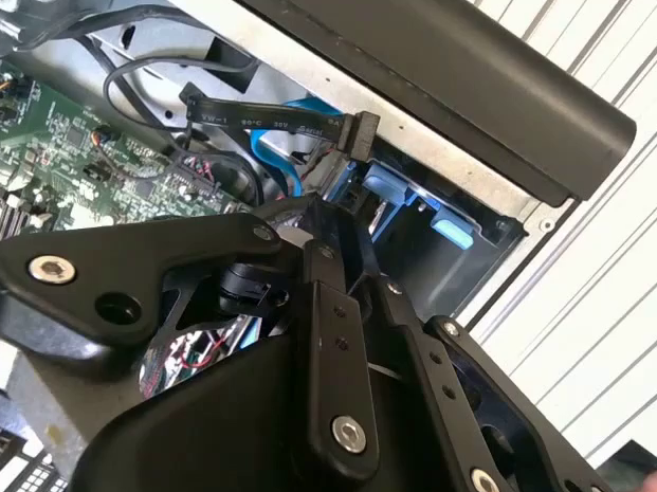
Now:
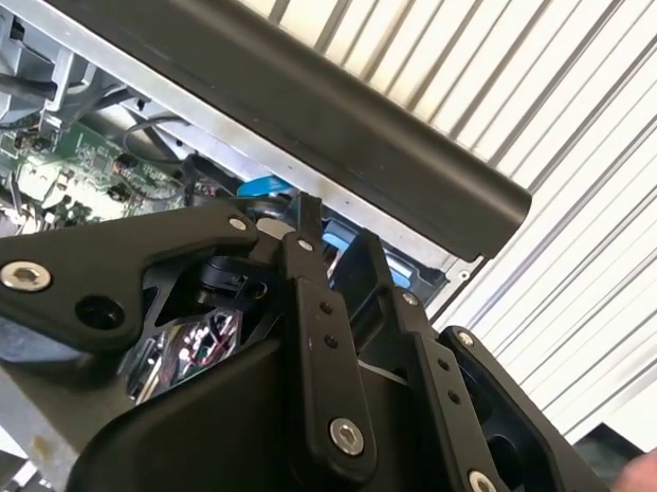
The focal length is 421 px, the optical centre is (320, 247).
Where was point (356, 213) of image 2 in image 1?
[412, 142]
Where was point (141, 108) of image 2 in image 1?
[126, 45]
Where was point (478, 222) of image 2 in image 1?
[570, 153]
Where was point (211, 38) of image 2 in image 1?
out of view
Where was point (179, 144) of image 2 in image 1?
[168, 115]
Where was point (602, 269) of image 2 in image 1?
[644, 256]
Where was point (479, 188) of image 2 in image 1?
[572, 108]
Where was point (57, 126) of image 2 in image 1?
[15, 37]
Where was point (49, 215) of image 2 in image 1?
[12, 198]
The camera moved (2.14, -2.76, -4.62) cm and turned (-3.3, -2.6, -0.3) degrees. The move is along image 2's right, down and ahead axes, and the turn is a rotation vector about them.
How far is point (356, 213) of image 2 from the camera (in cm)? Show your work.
Same point in image 1: (412, 142)
Lens distortion: small
Without the rotation = (412, 142) rotated by (3.3, 2.6, 0.3) degrees = (435, 115)
Disparity in y = 115 − 213 = -98 px
Pixels from centre = 115 − 247 = -132 px
Depth = (focal length × move down − pixels from centre × move ahead) ÷ disparity = (421 × (-2.76) − (-132) × (-4.62)) ÷ (-98) = (-1161.96 − 609.84) ÷ (-98) = -1771.8 ÷ (-98) = 18.1 cm
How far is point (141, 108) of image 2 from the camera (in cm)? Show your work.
Same point in image 1: (126, 45)
Lens distortion: small
Without the rotation = (126, 45) rotated by (3.3, 2.6, 0.3) degrees = (144, 18)
Disparity in y = 18 − 108 = -90 px
Pixels from centre = 18 − 247 = -229 px
Depth = (focal length × move down − pixels from centre × move ahead) ÷ disparity = (421 × (-2.76) − (-229) × (-4.62)) ÷ (-90) = (-1161.96 − 1057.98) ÷ (-90) = -2219.94 ÷ (-90) = 24.7 cm
